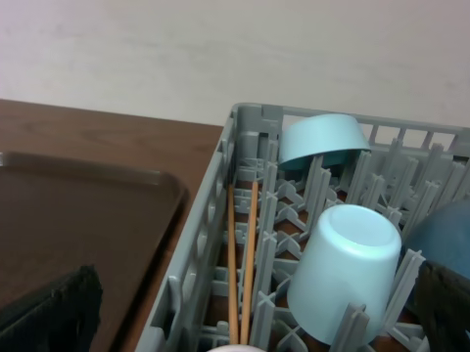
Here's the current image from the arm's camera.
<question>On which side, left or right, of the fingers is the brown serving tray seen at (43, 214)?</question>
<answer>left</answer>
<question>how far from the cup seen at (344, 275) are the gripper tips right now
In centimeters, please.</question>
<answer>around 13.0 cm</answer>
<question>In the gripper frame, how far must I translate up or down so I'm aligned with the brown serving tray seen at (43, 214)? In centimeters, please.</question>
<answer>down by 11.9 cm</answer>
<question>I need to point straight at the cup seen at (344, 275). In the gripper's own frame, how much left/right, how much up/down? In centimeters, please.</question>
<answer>right by 6.0 cm; down by 7.4 cm</answer>
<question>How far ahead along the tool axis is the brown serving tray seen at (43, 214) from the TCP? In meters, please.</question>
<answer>around 0.233 m</answer>
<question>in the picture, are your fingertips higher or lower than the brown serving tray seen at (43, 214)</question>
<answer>lower</answer>
